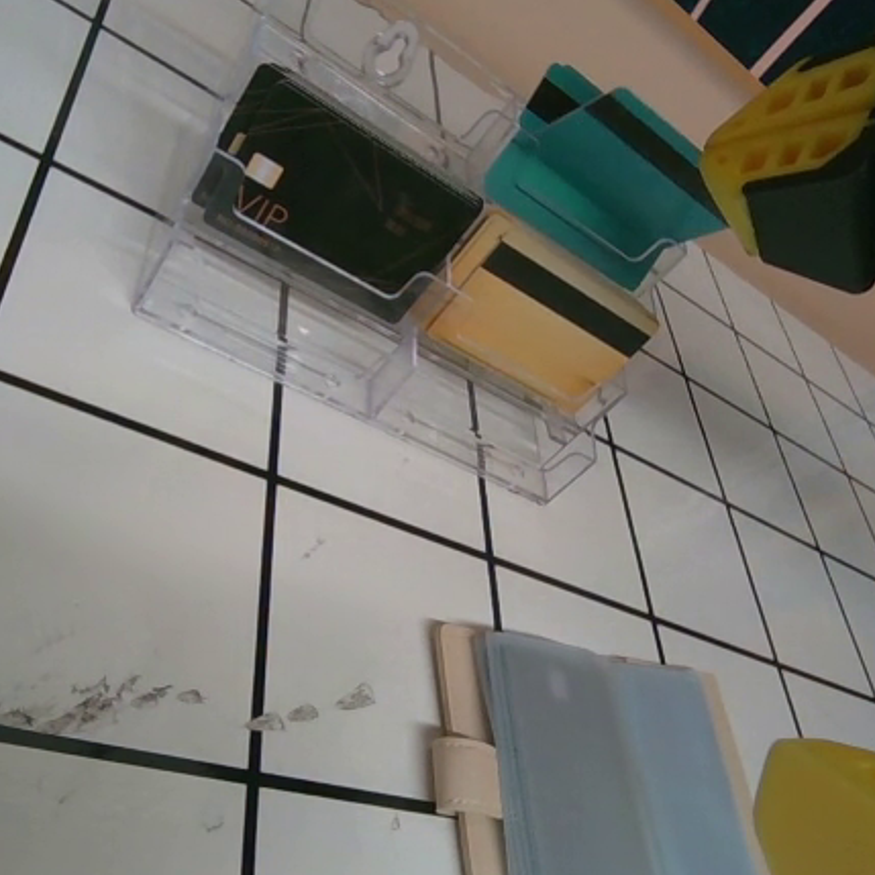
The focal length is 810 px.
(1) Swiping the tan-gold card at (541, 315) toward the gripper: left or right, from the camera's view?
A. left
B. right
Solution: A. left
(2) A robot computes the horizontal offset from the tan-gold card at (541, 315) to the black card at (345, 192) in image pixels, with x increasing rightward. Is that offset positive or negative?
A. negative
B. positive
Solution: A. negative
